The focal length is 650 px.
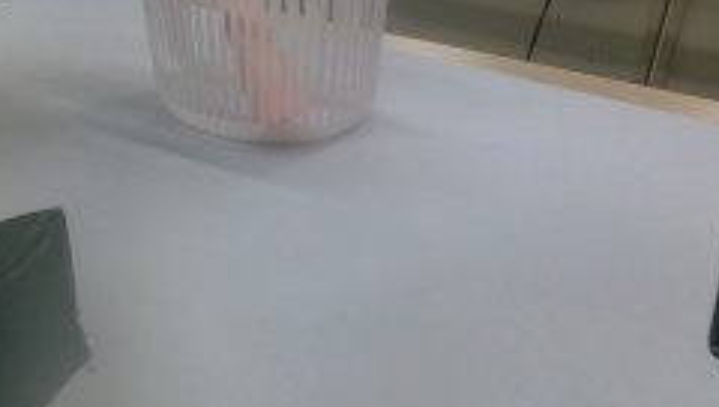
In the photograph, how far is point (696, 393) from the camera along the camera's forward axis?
204 mm

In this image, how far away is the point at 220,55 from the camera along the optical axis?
12.21 inches

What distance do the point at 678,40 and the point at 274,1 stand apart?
132.8 centimetres

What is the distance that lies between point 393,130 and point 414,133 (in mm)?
12

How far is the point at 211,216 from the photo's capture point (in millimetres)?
279

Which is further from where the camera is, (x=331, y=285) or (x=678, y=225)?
(x=678, y=225)

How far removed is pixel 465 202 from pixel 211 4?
0.15 metres

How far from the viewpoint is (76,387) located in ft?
0.64

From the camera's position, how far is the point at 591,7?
1429mm

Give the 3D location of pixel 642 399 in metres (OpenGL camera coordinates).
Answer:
(0.085, -0.059, -0.201)

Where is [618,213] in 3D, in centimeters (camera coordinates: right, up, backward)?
(11.5, -0.5, -29.4)

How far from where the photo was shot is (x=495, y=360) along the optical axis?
0.699 ft

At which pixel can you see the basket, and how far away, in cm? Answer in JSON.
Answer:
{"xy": [262, 37], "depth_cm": 30.3}

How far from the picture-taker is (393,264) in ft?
0.84

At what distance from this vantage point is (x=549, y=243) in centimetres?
27.1

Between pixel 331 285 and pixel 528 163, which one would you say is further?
pixel 528 163

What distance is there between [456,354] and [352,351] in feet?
0.11

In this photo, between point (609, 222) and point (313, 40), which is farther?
point (313, 40)
